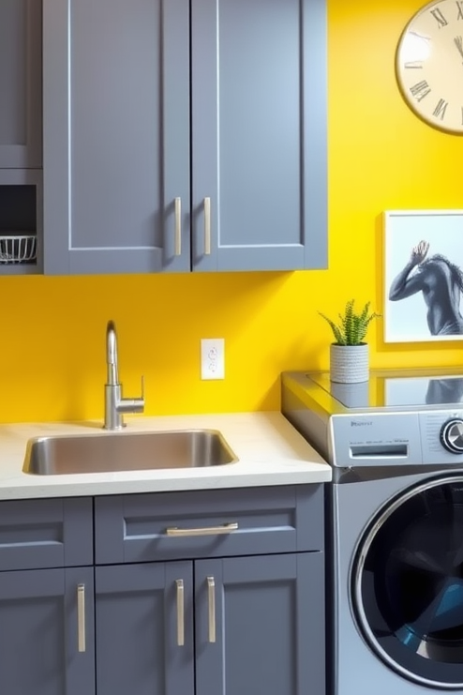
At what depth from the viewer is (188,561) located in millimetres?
2727

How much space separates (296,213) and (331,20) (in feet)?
2.37

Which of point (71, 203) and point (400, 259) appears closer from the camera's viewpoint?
point (71, 203)

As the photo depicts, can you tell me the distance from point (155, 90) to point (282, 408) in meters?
1.02

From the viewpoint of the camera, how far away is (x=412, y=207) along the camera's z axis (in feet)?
11.6

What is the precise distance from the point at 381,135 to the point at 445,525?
1.21 metres

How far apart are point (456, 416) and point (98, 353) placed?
1.07 m

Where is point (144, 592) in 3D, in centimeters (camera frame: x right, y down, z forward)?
(-19, 55, 272)

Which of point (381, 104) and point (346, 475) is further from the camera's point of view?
point (381, 104)

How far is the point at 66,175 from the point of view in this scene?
2.96 meters

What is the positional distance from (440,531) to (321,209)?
86cm

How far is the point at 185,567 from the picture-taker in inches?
107

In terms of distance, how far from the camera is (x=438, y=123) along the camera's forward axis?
3487mm

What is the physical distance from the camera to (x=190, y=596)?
2729mm

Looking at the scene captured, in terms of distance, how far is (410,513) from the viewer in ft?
9.40

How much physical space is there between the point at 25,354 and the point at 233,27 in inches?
42.2

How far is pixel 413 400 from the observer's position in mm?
2981

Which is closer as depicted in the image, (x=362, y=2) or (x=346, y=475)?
(x=346, y=475)

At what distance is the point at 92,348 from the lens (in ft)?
11.1

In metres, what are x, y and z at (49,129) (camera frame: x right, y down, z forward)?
(-0.44, -0.53, 2.93)

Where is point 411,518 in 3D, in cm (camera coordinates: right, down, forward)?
(43, 41, 287)
